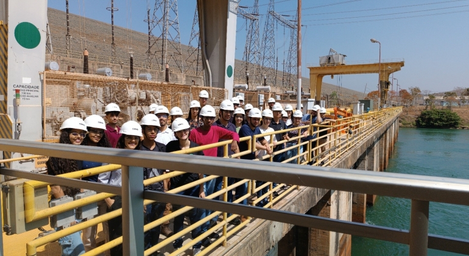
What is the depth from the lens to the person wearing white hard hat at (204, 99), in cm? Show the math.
Edges: (202, 89), (202, 107)
Real size across the line of sight ≈ 36.0 cm
Apparent size = 107 - 89 = 18 px
Focal length ≈ 310 px
Distance from the camera = focal length * real size / apparent size = 310 * 36.0 / 18 = 620.0 cm
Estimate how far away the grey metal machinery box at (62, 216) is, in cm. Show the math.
Edges: (63, 196), (63, 227)
Real size across the line of sight ≈ 16.9 cm
Apparent size = 227 - 196 = 31 px
Distance from the camera = focal length * real size / apparent size = 310 * 16.9 / 31 = 169.0 cm
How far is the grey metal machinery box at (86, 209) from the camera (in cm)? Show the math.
Edges: (86, 189), (86, 219)
Real size across the line of sight ≈ 16.4 cm
Apparent size = 219 - 189 = 30 px
Distance from the camera = focal length * real size / apparent size = 310 * 16.4 / 30 = 169.5 cm
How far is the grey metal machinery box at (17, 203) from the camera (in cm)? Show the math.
Edges: (20, 178), (20, 233)
Real size across the line of sight ≈ 28.1 cm
Apparent size = 233 - 178 = 55 px
Distance from the camera = focal length * real size / apparent size = 310 * 28.1 / 55 = 158.4 cm
